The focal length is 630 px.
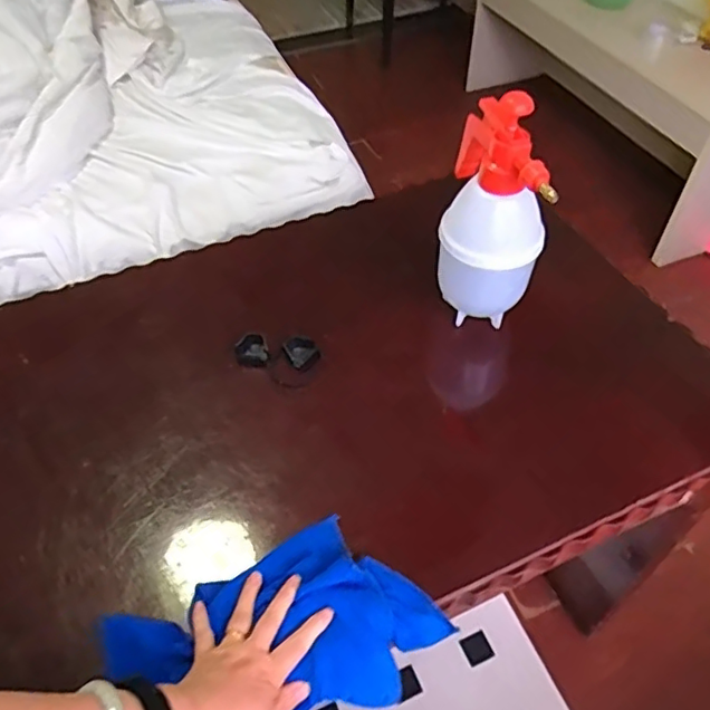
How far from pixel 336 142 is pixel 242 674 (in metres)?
1.16

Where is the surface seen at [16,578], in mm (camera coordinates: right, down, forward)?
(-333, 220, 622)

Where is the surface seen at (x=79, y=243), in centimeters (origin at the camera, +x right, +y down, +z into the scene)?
(-53.3, -21.5, 122.7)

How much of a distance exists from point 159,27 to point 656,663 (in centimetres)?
193.6

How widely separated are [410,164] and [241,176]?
1.25 meters

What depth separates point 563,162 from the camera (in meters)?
1.85

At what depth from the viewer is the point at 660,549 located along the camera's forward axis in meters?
0.99

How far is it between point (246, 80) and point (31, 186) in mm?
613

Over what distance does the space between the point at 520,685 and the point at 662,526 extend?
1.514ft

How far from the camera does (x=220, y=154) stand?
1.38 metres

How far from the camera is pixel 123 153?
143.9 centimetres

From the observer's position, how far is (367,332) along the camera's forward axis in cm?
84.7

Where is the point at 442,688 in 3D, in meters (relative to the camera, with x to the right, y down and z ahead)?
(0.167, 0.634, 1.203)

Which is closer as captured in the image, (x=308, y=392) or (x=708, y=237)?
(x=308, y=392)

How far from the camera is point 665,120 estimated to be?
184.8 centimetres

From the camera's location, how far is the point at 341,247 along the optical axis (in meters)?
0.91

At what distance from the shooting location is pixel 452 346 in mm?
827

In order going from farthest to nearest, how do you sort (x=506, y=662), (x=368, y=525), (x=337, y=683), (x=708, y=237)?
(x=708, y=237) → (x=506, y=662) → (x=368, y=525) → (x=337, y=683)

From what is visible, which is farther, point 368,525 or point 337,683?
point 368,525

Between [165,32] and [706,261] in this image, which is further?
[706,261]

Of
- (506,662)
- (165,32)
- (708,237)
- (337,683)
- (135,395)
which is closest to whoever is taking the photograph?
(337,683)

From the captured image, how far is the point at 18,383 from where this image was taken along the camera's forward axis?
29.69 inches

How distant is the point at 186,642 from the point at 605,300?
670 mm
